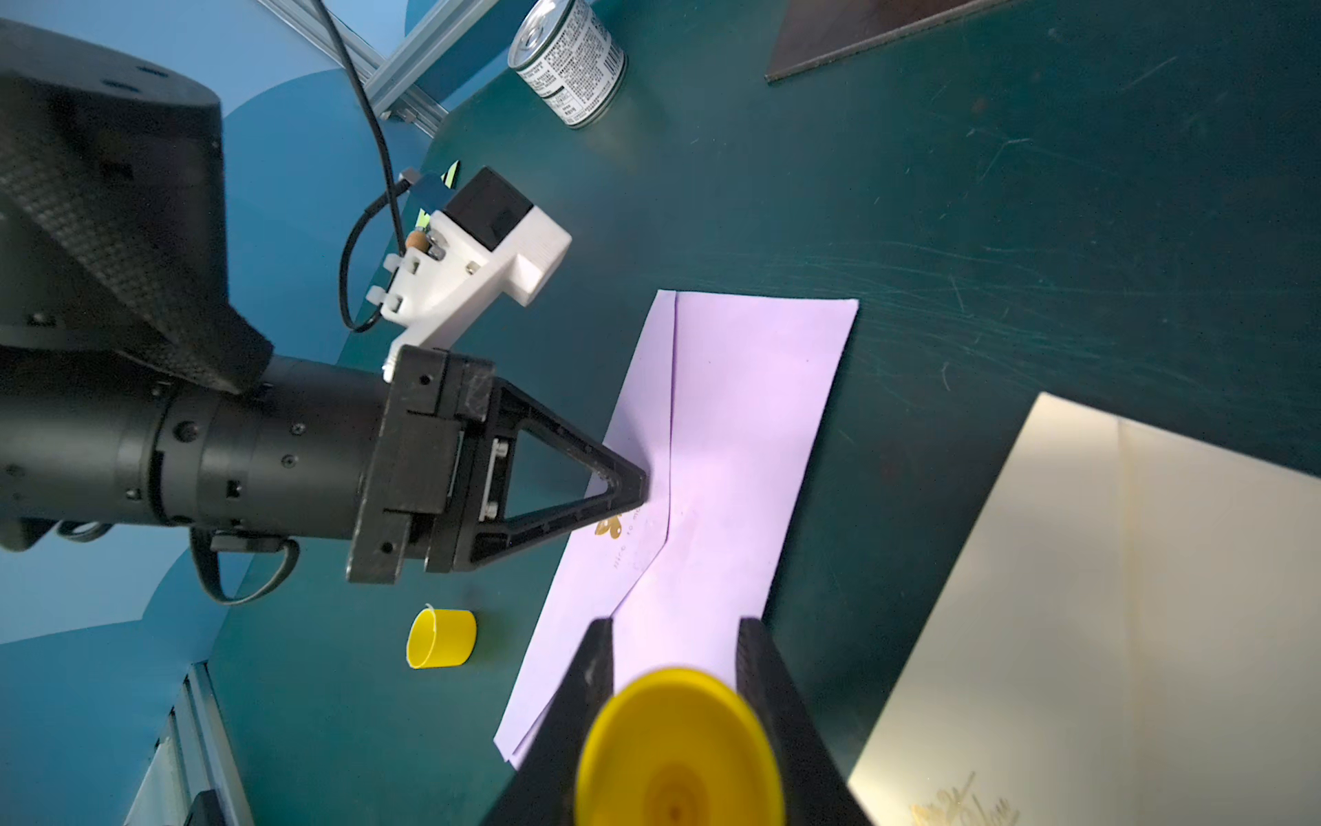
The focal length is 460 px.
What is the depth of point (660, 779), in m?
0.069
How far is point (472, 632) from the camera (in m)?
0.254
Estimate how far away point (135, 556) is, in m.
0.474
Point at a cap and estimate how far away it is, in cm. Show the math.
Pixel: (441, 639)
Edge pixels: (409, 634), (474, 645)
Size in the image = √((474 - 409)² + (645 - 634)²) = 66 px
Actual size ≈ 3.8 cm
Distance = focal length × actual size / size in the image = 460 × 3.8 / 66 = 26.5 cm
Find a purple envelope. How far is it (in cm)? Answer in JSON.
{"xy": [750, 428], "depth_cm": 19.8}
